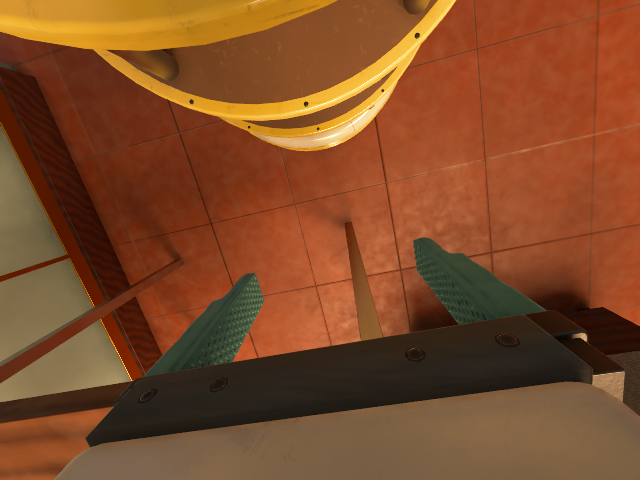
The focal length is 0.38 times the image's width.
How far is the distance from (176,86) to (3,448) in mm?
517

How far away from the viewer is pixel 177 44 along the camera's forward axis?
0.133m

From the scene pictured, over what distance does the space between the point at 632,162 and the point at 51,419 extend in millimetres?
1630

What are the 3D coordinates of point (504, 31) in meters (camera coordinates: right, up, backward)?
(0.594, 0.672, -0.844)

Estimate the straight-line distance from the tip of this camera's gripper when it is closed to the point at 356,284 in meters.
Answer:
0.324

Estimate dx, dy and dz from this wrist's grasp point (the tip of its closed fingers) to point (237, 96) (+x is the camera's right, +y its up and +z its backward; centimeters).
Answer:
(-11.3, 20.2, -14.3)

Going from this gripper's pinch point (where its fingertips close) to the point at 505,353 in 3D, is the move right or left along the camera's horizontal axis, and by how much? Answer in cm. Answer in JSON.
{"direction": "right", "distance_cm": 3.0}

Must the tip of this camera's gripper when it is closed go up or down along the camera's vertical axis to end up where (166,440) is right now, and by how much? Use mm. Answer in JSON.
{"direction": "down", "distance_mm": 20}

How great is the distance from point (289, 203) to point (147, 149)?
584 mm

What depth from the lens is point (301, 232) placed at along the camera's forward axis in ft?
3.499

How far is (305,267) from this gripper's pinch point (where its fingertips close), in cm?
93.0

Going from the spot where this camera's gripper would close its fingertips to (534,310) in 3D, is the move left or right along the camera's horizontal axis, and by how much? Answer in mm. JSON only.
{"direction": "right", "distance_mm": 57}

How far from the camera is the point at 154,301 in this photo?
119.7cm

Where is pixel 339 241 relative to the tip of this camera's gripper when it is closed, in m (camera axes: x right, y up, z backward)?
(0.069, 0.016, -0.883)

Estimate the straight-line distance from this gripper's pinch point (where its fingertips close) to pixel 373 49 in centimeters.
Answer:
27.7

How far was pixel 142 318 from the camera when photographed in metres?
1.206

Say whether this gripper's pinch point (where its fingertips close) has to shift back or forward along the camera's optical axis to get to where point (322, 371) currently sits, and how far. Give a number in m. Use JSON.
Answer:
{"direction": "back", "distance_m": 0.120}

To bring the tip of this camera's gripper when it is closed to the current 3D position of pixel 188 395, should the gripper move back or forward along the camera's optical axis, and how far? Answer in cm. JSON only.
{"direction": "back", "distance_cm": 11.7}

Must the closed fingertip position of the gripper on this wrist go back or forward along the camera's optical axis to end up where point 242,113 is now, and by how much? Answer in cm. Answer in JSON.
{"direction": "forward", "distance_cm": 14.9}

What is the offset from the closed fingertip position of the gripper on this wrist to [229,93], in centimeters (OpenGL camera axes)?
(-12.3, 20.5, -14.2)
